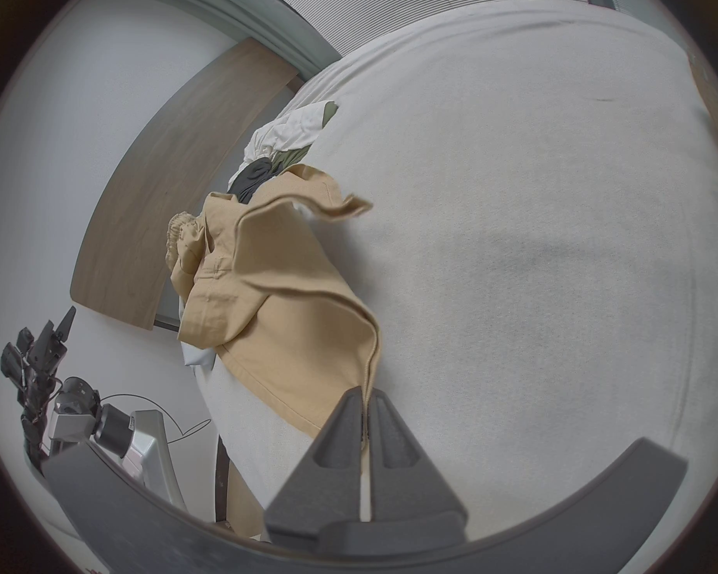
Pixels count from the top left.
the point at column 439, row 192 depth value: 12.8 cm
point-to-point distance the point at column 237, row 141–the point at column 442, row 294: 106.1 cm
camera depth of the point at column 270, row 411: 16.4 cm
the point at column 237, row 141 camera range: 69.5 cm
